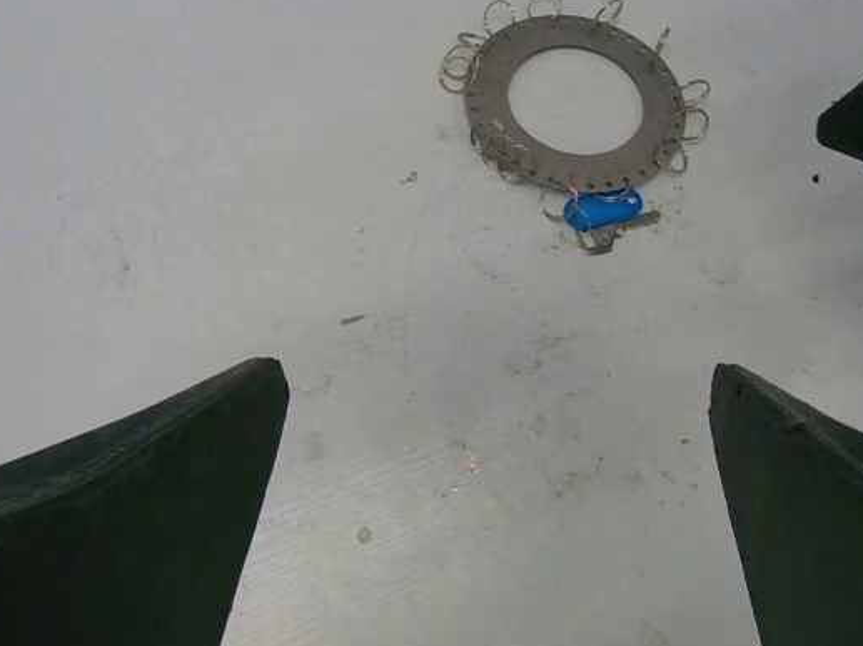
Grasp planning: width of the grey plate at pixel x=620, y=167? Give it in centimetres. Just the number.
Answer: 13.8
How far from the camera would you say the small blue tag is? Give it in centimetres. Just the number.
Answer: 42.1
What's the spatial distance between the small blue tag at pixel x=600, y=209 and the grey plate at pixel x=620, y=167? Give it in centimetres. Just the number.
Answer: 3.1
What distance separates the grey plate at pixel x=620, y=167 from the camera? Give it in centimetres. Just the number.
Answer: 43.1
